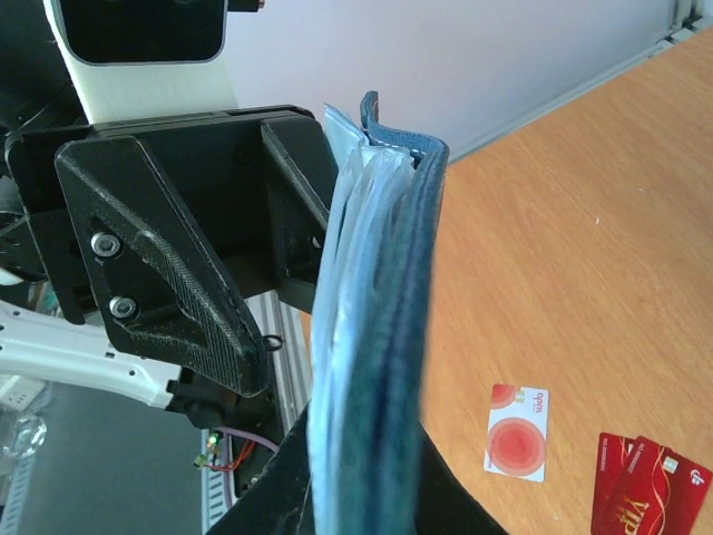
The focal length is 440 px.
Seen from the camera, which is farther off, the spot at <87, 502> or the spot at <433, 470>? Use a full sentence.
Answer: Comparing how far the spot at <87, 502> and the spot at <433, 470> are from the camera, the farther is the spot at <87, 502>.
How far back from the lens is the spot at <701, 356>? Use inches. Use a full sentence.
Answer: Along the camera's viewing axis, the spot at <701, 356> is 15.3 in out.
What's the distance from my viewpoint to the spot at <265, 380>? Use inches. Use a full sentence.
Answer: The camera sees the spot at <265, 380> at a depth of 3.6 in.
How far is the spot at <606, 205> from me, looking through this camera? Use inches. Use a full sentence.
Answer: From where the picture was taken, the spot at <606, 205> is about 20.0 in away.
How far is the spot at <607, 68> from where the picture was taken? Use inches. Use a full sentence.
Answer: Relative to the camera, the spot at <607, 68> sits at a depth of 26.5 in.
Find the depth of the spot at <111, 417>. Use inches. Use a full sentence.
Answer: Seen from the camera, the spot at <111, 417> lies at a depth of 26.5 in.
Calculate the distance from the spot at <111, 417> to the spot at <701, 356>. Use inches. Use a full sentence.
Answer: Measured in 3D, the distance from the spot at <111, 417> to the spot at <701, 356> is 29.9 in.
